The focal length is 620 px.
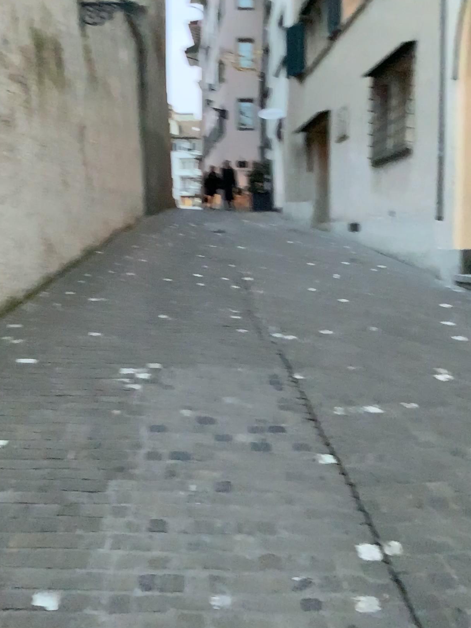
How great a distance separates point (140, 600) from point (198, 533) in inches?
17.2

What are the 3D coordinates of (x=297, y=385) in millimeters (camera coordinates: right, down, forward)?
(417, 485, 4199)

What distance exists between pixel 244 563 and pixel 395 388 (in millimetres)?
2135

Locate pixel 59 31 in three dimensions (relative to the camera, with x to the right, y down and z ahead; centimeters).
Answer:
(-62, -98, 212)

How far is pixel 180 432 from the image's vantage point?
3428 mm

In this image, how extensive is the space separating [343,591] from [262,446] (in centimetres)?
116

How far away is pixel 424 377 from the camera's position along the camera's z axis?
433cm

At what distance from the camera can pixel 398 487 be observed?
291cm

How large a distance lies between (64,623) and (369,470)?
1642mm

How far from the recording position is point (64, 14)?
2.11 metres

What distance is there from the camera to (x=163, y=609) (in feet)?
6.76

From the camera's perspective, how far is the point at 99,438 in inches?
130

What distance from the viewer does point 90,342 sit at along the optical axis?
487cm

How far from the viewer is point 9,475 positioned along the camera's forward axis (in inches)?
112

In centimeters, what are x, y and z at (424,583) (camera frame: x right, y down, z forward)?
(68, 96, 225)

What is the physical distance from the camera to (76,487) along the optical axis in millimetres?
2783

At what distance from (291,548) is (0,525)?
114cm
